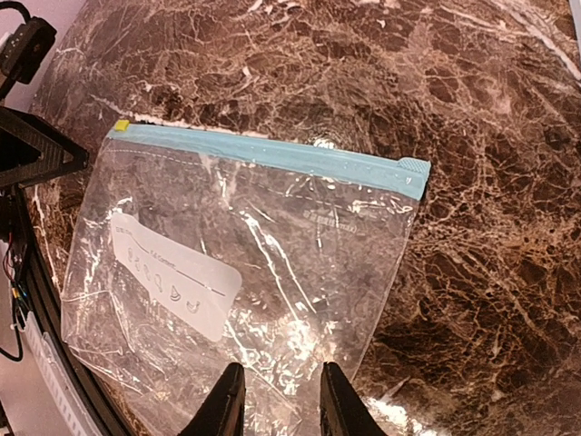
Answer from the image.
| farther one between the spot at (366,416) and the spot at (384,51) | The spot at (384,51). |
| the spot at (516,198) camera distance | 10.0 centimeters. |
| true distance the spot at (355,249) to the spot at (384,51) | 9.6 centimeters. |
